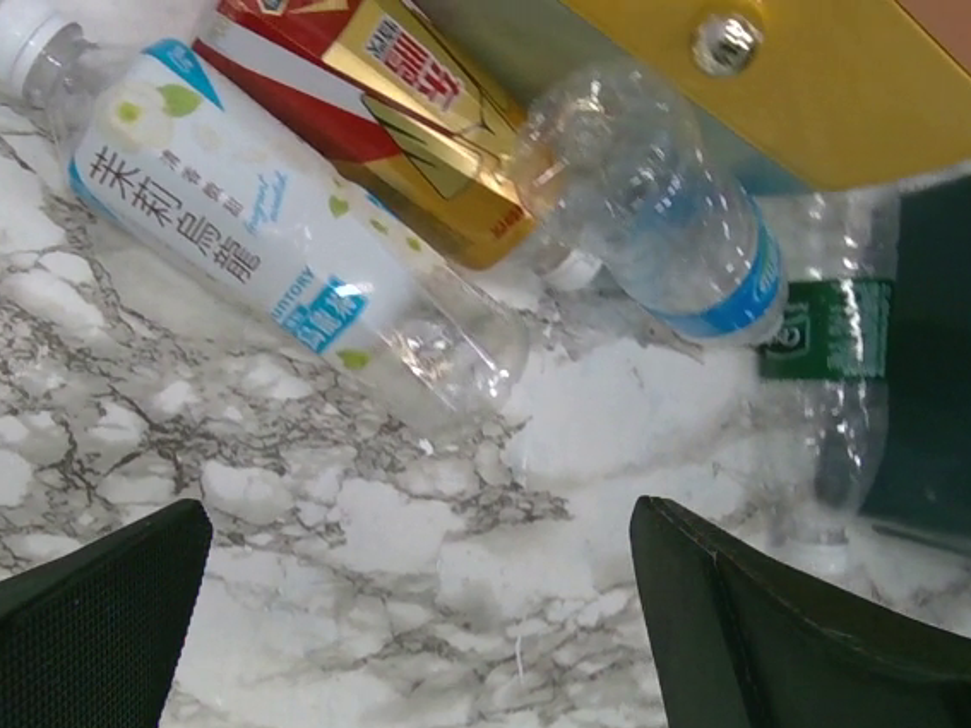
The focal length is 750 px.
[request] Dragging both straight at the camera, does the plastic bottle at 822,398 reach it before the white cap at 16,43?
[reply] no
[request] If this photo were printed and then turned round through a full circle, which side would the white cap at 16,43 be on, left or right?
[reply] left
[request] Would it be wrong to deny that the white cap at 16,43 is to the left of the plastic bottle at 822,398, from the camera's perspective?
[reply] yes
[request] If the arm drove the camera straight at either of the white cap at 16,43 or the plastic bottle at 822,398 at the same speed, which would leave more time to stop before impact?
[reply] the plastic bottle
